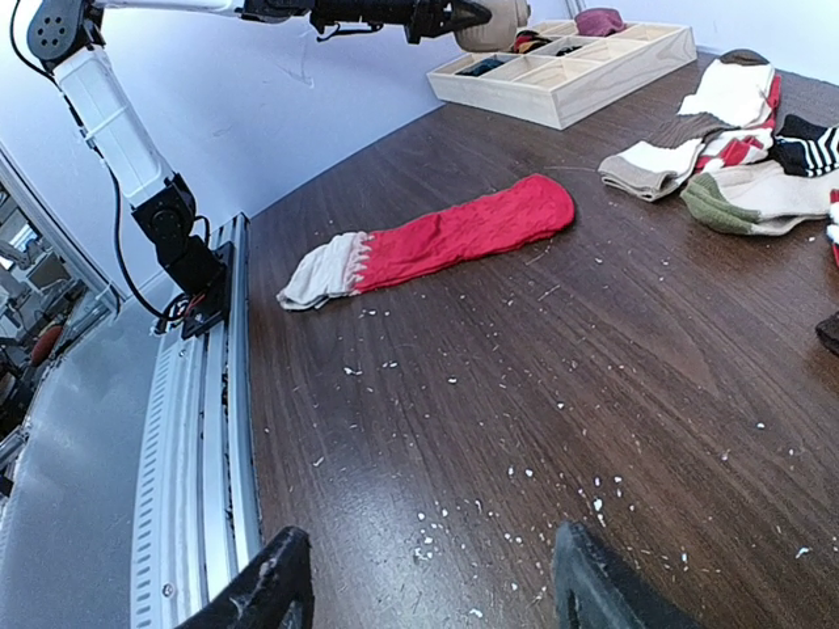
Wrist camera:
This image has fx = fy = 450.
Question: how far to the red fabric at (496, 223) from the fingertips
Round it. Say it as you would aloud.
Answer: Thirty centimetres

